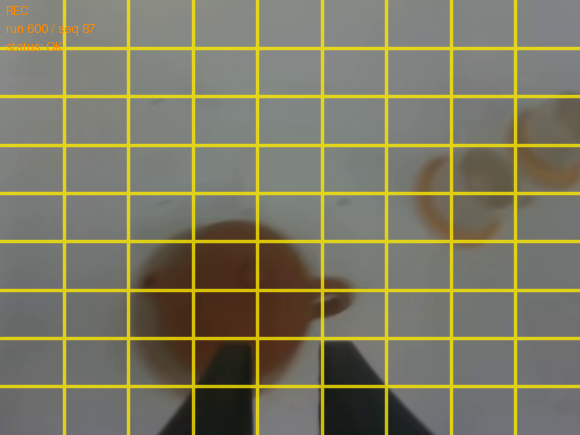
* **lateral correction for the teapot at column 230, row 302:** Left
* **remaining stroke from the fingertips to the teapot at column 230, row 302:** 17 cm
